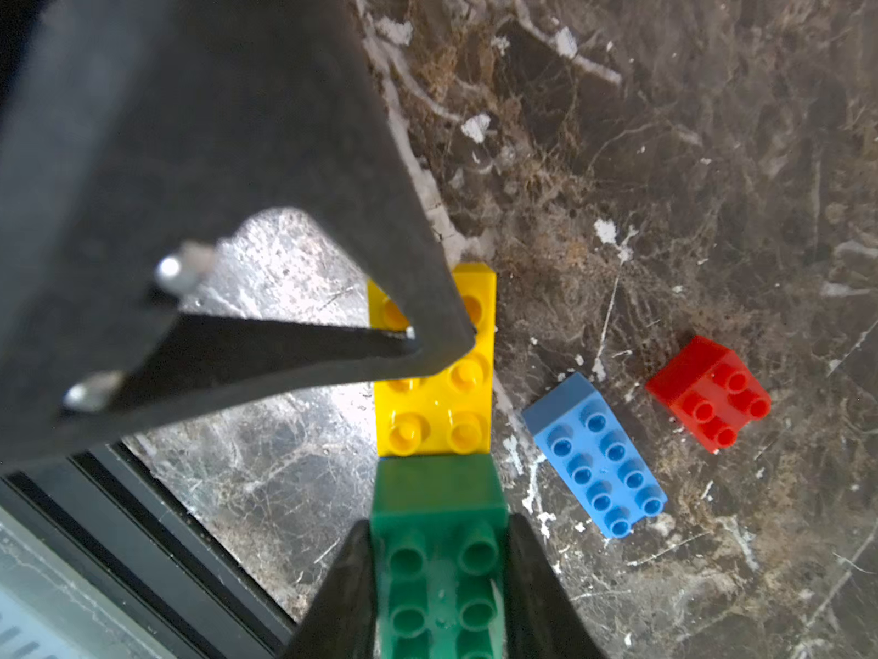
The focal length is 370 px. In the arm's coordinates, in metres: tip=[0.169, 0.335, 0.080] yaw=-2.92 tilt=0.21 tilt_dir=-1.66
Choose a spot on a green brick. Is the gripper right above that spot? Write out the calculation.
Green brick: pixel (439, 559)
Where the gripper would land: (442, 539)
Gap right in the picture ≈ -0.001 m
Gap up in the picture ≈ 0.004 m
Picture right, in the arm's axes = (cos(yaw), sin(yaw)) = (cos(-2.92), sin(-2.92)) = (-0.976, -0.220)
Picture up, in the arm's axes = (-sin(yaw), cos(yaw)) = (0.220, -0.976)
Move = gap right × picture right + gap up × picture up = -0.001 × (-0.976, -0.220) + 0.004 × (0.220, -0.976) = (0.002, -0.004) m
New position = tip + move = (0.169, 0.335) + (0.002, -0.004) = (0.171, 0.331) m
Length of the move = √(0.002² + (-0.004)²) = 0.004 m
Lined up (within 0.02 m)? 0.004 < 0.02, so yes
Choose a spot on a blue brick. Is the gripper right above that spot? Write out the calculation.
Blue brick: pixel (593, 456)
Where the gripper would land: (442, 539)
Gap right in the picture ≈ 0.066 m
Gap up in the picture ≈ -0.013 m, after correcting for the viewing angle (in raw pixels, the point is above the landing spot)
Picture right, in the arm's axes = (cos(yaw), sin(yaw)) = (cos(-2.92), sin(-2.92)) = (-0.976, -0.220)
Picture up, in the arm's axes = (-sin(yaw), cos(yaw)) = (0.220, -0.976)
Move = gap right × picture right + gap up × picture up = 0.066 × (-0.976, -0.220) + (-0.013) × (0.220, -0.976) = (-0.067, -0.002) m
New position = tip + move = (0.169, 0.335) + (-0.067, -0.002) = (0.102, 0.333) m
Length of the move = √((-0.067)² + (-0.002)²) = 0.067 m
Lined up (within 0.02 m)? 0.067 ≥ 0.02, so no
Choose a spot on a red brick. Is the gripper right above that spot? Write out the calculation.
Red brick: pixel (710, 394)
Where the gripper would land: (442, 539)
Gap right in the picture ≈ 0.112 m
Gap up in the picture ≈ 0.012 m
Picture right, in the arm's axes = (cos(yaw), sin(yaw)) = (cos(-2.92), sin(-2.92)) = (-0.976, -0.220)
Picture up, in the arm's axes = (-sin(yaw), cos(yaw)) = (0.220, -0.976)
Move = gap right × picture right + gap up × picture up = 0.112 × (-0.976, -0.220) + 0.012 × (0.220, -0.976) = (-0.107, -0.036) m
New position = tip + move = (0.169, 0.335) + (-0.107, -0.036) = (0.062, 0.299) m
Length of the move = √((-0.107)² + (-0.036)²) = 0.113 m
Lined up (within 0.02 m)? 0.113 ≥ 0.02, so no
